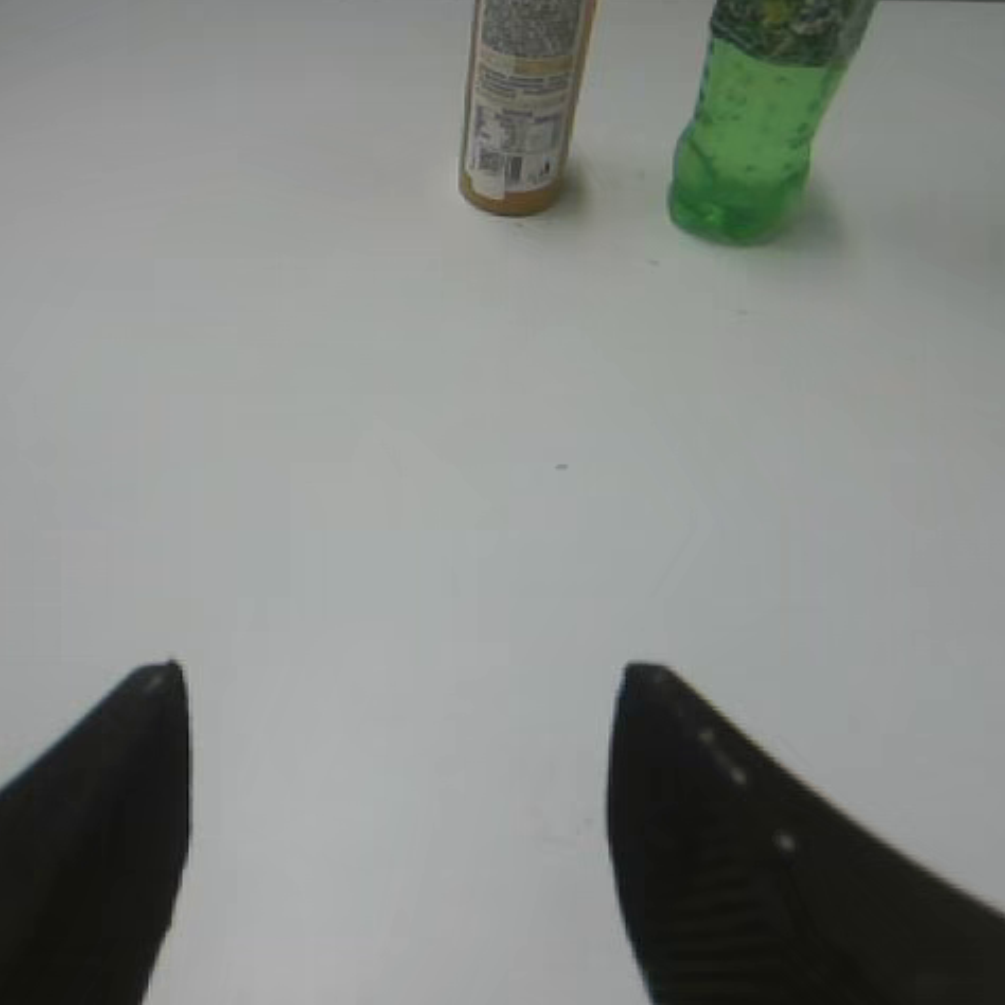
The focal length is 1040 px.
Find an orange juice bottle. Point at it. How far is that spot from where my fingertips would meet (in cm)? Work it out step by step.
Where the fingertips would meet: pixel (398, 747), depth ≈ 12.0 cm
Orange juice bottle: pixel (522, 104), depth ≈ 46.7 cm
Forward = object depth − fingertip depth = 46.7 − 12.0 = 34.7 cm
Right of the fingertips ≈ 6.2 cm
Down from the fingertips ≈ -19.4 cm
Distance = √(forward² + right² + down²) = √(34.7² + 6.2² + (-19.4)²) = 40.2 cm
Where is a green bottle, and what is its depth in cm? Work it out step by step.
Location: (751, 117)
Edges: (701, 76), (818, 124)
Size in pixels = √((818 − 701)² + (124 − 76)²) = 126 px
True size ≈ 5.5 cm
Depth = focal length × true size ÷ size in pixels = 1040 × 5.5 ÷ 126 = 45.4 cm
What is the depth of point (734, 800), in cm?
8.8
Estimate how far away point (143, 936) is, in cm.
10.1
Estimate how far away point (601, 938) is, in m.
0.313
